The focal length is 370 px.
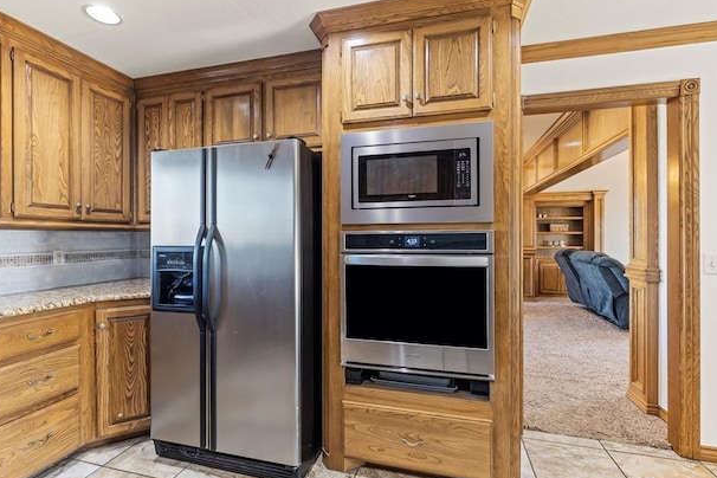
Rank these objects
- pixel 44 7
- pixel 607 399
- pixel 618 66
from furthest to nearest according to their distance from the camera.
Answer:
1. pixel 607 399
2. pixel 618 66
3. pixel 44 7

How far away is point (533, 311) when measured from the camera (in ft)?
21.2

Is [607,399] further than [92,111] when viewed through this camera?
Yes

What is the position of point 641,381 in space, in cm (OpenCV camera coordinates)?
(206, 104, 274)

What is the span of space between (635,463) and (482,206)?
5.65 feet

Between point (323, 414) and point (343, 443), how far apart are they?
0.57 feet

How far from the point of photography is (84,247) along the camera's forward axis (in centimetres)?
272

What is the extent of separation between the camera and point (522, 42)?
7.36 ft

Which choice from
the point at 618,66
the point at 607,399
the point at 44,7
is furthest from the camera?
the point at 607,399

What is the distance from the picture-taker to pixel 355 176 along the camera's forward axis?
6.33 ft

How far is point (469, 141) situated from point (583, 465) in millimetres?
1879

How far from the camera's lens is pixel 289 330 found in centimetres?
188

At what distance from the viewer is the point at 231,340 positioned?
1959 mm

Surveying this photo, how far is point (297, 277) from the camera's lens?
1.87m

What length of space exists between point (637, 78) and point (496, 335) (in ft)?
5.72

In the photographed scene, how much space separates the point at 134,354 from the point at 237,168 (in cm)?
134

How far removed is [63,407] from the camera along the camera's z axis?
2.00 metres

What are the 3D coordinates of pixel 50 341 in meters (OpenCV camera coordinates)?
(-1.63, 0.54, 1.92)

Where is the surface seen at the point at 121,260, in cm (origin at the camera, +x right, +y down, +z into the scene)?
(-194, 18, 299)

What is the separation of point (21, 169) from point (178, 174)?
900 mm

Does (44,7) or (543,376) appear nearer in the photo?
(44,7)

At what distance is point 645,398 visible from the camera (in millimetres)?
2651

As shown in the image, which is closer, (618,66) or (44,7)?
(44,7)
